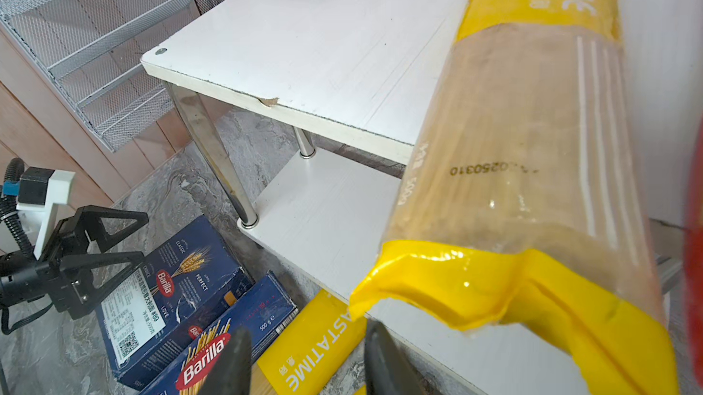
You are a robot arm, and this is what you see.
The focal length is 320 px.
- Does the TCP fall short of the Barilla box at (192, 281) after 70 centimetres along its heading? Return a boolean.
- false
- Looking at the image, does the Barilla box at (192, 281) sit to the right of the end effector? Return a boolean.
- false
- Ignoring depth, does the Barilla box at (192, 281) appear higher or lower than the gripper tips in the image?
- higher
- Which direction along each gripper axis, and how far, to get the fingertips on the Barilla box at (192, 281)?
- 17.0 centimetres to the left, then 27.1 centimetres down, then 28.5 centimetres forward
